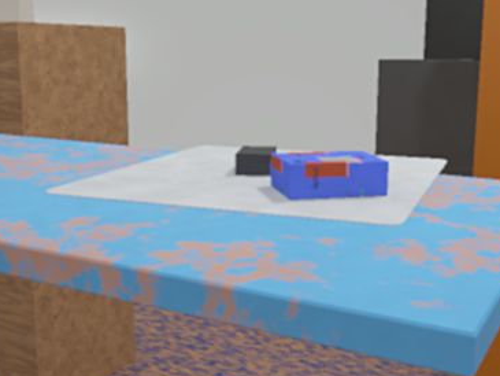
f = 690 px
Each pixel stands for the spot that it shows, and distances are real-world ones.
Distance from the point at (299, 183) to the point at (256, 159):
147 millimeters
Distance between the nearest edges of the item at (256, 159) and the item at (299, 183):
59 millimeters
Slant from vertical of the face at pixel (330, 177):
0 degrees
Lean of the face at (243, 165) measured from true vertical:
0 degrees
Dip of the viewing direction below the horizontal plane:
11 degrees
